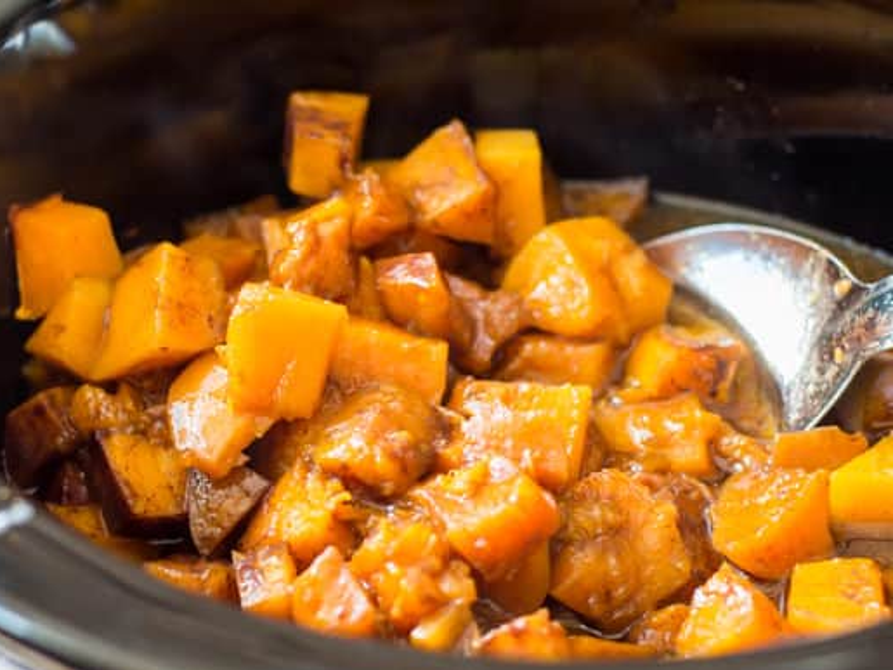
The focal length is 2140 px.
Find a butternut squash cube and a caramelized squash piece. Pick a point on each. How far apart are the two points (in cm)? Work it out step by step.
Butternut squash cube: pixel (280, 351), depth ≈ 45.6 cm
Caramelized squash piece: pixel (618, 551), depth ≈ 45.5 cm
Difference in the image plane ≈ 8.3 cm
Depth difference = 45.6 - 45.5 = 0.1 cm
Straight-line distance = sqrt(difference in the image plane^2 + depth difference^2) = sqrt(8.3^2 + 0.1^2) = 8.3 cm
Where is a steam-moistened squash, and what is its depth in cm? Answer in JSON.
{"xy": [162, 313], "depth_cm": 47.1}
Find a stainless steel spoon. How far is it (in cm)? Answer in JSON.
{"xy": [784, 308], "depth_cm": 52.7}
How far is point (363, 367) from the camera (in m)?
0.477
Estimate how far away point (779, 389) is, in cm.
51.7
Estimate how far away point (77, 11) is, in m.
0.491
